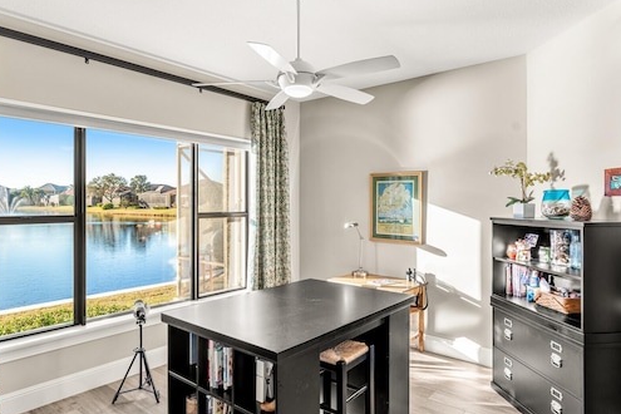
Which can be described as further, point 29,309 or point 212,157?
point 212,157

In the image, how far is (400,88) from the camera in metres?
4.13

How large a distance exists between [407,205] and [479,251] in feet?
2.66

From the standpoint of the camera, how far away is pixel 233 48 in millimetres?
3225

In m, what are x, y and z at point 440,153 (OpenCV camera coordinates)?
(1.21, -0.50, 3.86)

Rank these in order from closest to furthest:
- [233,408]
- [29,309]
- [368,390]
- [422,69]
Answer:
1. [233,408]
2. [368,390]
3. [29,309]
4. [422,69]

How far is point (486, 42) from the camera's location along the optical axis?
10.3ft

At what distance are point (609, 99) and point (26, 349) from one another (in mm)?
4168

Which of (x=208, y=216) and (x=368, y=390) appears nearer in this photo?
(x=368, y=390)

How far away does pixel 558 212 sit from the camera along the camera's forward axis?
8.75 ft

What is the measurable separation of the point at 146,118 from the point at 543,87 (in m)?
3.18

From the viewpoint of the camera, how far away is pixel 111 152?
11.7 feet

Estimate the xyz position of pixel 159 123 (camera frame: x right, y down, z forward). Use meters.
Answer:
(-1.30, -0.72, 3.52)

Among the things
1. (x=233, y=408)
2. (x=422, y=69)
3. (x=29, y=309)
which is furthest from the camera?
(x=422, y=69)

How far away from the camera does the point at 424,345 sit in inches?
156

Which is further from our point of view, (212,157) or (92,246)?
(212,157)

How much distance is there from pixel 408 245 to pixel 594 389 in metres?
1.99

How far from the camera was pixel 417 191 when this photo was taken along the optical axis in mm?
4012

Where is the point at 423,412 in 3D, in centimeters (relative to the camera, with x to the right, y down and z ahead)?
(78, 141, 286)

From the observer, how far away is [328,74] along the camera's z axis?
227 centimetres

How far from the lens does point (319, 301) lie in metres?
2.37

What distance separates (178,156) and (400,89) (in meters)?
2.30

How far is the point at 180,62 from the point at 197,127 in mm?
595
